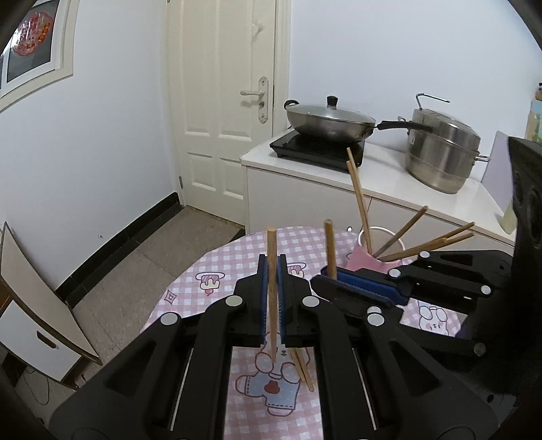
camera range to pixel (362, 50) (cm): 65.3
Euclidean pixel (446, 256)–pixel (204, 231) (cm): 152.8
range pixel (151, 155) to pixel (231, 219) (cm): 80.5
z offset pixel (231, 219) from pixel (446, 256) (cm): 148.8
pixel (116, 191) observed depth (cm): 116.4
